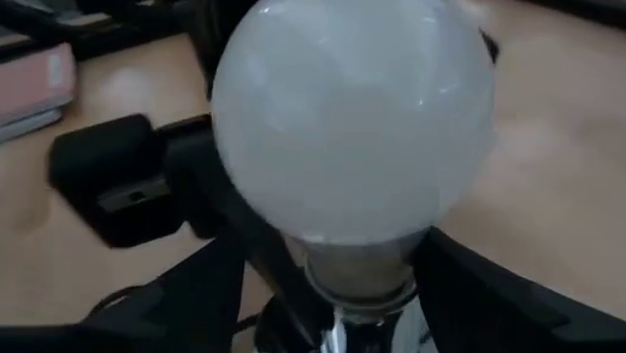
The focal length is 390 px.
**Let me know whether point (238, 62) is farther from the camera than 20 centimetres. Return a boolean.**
false

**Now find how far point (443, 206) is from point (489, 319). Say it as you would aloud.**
two centimetres

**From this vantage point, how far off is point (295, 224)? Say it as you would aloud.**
seven centimetres

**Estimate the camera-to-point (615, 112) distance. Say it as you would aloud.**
twenty-nine centimetres

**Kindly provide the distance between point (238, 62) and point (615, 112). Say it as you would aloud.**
thirty-one centimetres

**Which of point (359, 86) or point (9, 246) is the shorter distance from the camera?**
point (359, 86)

